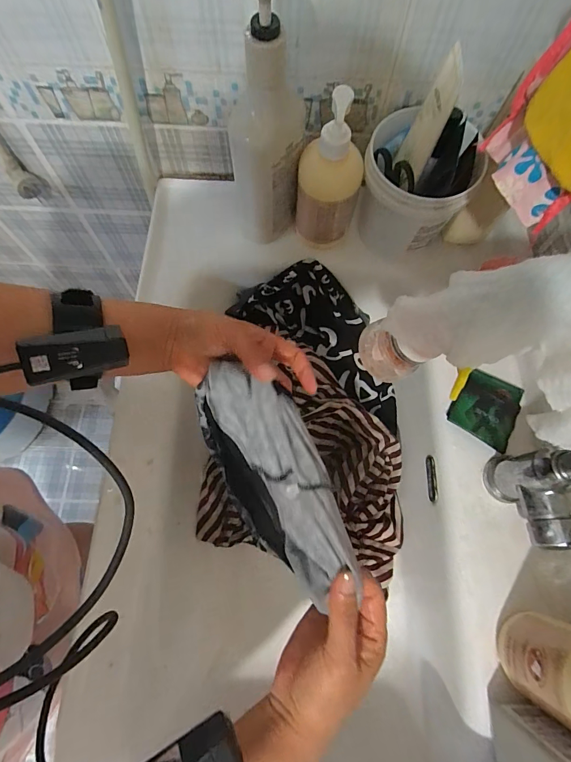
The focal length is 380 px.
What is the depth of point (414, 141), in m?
0.367
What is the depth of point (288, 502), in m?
0.303
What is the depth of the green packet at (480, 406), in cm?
42.3
